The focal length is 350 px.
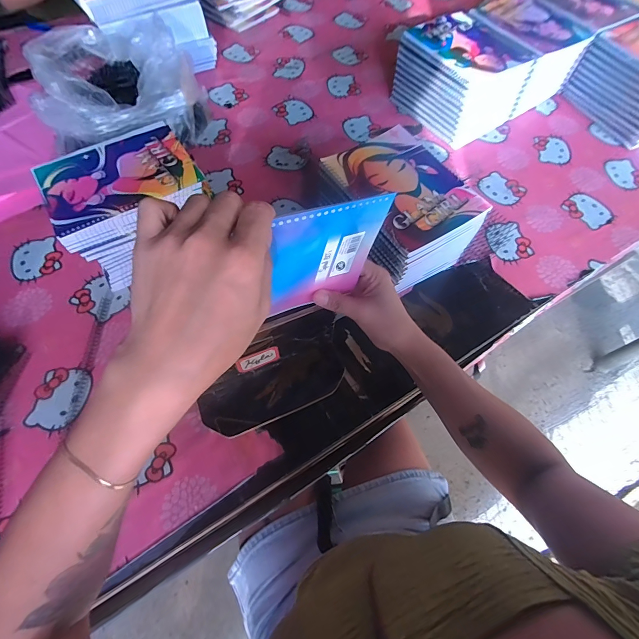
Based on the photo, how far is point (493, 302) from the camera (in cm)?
55.9

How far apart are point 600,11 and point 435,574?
1083 mm

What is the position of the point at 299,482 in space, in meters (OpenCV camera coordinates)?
(-0.026, 0.213, 0.463)

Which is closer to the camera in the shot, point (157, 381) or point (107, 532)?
point (157, 381)

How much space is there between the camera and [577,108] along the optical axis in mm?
795

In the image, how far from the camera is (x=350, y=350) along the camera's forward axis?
0.51 m

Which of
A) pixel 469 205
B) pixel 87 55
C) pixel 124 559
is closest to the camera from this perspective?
pixel 124 559

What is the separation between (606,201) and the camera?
0.66m

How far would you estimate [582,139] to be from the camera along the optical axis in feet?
2.46

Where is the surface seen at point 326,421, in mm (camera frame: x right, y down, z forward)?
(10, 134, 467)

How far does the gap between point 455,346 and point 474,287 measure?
11.6cm

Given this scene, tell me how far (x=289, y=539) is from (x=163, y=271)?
1.622 ft

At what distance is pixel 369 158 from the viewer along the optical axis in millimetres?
521

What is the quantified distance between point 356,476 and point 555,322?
1.40 m

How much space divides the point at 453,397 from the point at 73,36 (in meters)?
0.95

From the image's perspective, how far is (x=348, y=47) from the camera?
886 mm

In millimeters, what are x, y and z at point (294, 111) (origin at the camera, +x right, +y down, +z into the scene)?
(-55, -447, 760)

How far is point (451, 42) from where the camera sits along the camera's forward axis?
0.67 meters

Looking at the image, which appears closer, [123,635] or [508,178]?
[508,178]

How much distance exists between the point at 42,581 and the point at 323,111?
841mm

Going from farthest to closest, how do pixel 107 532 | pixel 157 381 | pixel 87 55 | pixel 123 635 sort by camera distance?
pixel 123 635, pixel 87 55, pixel 107 532, pixel 157 381

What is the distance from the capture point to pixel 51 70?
0.57m
